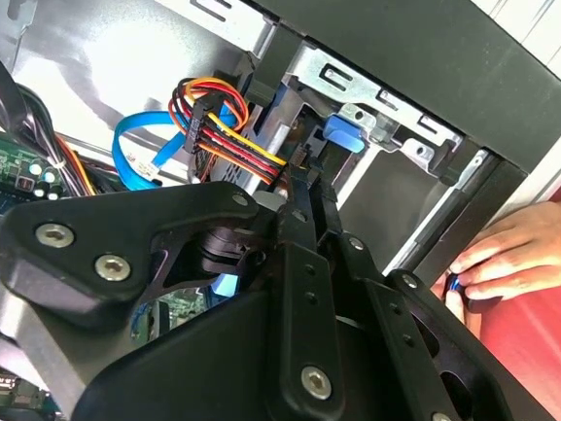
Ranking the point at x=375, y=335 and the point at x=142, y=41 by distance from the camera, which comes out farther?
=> The point at x=142, y=41.
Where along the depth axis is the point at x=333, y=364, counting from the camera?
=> About 70 millimeters.
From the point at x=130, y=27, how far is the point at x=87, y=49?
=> About 33 millimeters.
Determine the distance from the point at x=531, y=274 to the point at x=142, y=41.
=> About 419 millimeters.
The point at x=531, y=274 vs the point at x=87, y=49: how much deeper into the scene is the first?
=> About 135 millimeters.
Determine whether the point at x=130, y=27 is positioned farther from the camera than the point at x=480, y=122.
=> Yes.
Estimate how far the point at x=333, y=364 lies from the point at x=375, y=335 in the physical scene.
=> About 21 millimeters.
